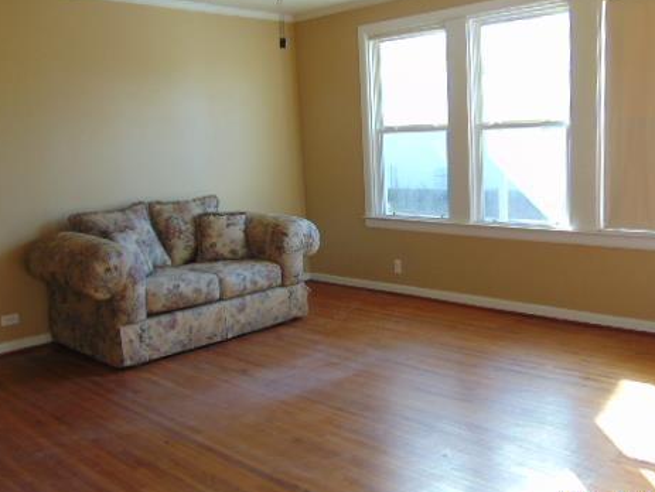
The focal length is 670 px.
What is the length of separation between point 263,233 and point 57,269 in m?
1.51

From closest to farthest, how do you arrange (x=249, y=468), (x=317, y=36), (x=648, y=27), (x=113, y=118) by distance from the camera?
(x=249, y=468)
(x=648, y=27)
(x=113, y=118)
(x=317, y=36)

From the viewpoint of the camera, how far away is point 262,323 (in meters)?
5.02

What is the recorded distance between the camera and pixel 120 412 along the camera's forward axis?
3.67 meters

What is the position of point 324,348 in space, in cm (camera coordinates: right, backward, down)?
(-2, -458, 70)

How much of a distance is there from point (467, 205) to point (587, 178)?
3.38ft

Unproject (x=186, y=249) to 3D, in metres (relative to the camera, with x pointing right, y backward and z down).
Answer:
(-1.09, -5.26, 0.03)

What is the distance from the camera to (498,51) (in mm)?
5044

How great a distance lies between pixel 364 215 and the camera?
6.24m

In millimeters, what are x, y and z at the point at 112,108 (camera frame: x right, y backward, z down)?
(-1669, -5305, -1073)

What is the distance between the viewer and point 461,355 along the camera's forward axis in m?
4.27

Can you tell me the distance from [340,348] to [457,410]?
129 cm

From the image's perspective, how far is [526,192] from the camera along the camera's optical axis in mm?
5058

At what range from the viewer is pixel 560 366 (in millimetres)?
3946

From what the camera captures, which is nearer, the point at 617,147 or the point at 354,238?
the point at 617,147

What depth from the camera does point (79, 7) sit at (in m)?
5.08

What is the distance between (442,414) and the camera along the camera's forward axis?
11.1 ft

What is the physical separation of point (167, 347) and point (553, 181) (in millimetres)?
2954

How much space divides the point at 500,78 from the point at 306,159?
7.40 ft

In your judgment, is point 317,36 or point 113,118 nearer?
point 113,118

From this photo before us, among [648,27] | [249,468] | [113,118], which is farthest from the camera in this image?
[113,118]

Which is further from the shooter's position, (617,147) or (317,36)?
(317,36)

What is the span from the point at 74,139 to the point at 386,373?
295 cm
